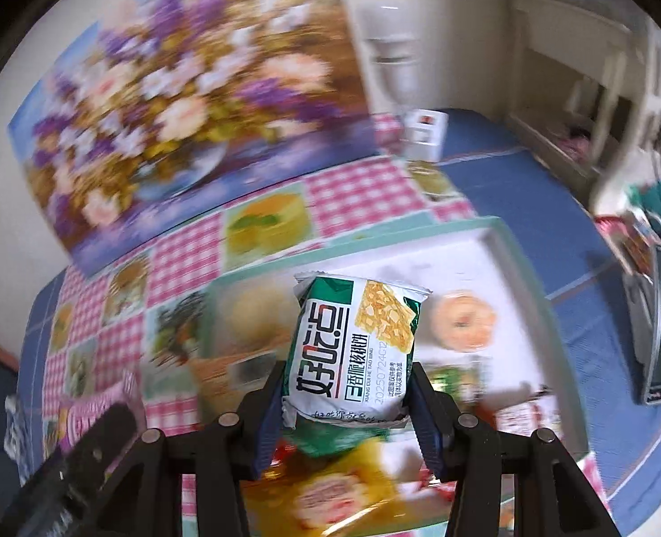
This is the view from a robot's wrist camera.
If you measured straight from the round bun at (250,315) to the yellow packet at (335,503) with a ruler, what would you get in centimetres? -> Around 15.3 cm.
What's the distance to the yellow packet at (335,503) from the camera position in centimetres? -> Around 11.3 cm.
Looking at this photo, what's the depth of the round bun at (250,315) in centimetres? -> Around 21.3 cm.
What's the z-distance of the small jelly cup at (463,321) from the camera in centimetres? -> Around 17.5 cm.
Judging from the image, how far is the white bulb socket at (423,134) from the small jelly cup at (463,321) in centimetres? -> Around 25.9 cm.
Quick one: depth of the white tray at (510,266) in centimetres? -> Around 22.2 cm.
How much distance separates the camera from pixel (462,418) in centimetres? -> Around 7.0 cm.
